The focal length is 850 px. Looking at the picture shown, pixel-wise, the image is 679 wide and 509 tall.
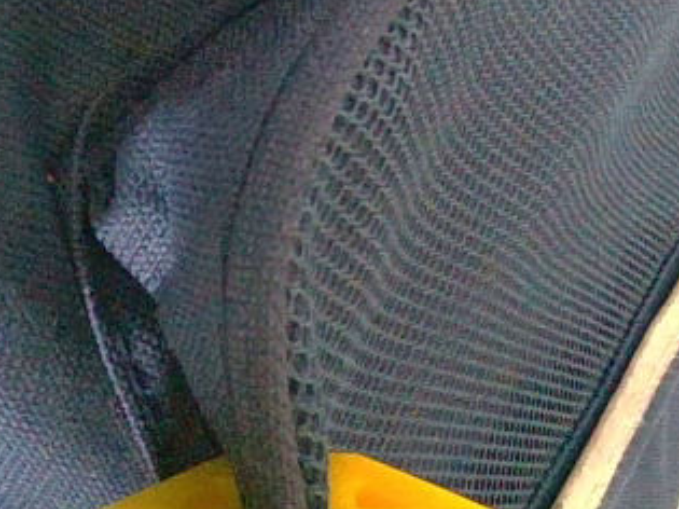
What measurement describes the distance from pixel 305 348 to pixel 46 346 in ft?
0.11

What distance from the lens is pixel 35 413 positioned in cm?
9.4

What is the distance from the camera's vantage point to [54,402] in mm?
94

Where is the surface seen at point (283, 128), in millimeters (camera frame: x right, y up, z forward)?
(-5, 12, 78)

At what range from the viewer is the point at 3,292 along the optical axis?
8.8 centimetres

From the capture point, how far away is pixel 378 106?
8.5 centimetres

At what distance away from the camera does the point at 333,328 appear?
90mm

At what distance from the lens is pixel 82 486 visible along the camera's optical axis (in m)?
0.10

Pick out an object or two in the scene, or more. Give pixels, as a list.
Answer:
- mesh pocket [522,164]

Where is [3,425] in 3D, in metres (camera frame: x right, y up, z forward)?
(-0.038, -0.019, 0.094)

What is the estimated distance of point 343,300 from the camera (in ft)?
0.29

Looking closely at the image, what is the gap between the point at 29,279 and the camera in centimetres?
9.0
